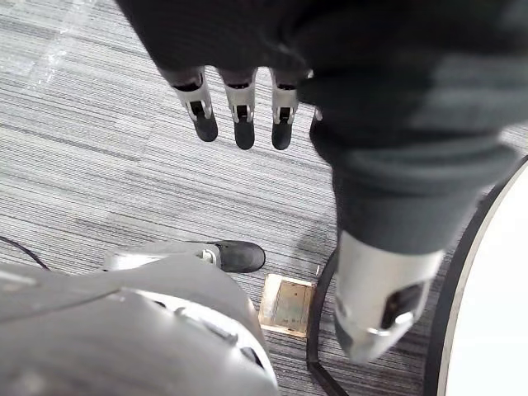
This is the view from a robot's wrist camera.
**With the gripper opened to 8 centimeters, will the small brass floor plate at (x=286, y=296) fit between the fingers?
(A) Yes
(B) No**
B

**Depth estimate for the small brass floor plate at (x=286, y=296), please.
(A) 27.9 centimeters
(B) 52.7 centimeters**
B

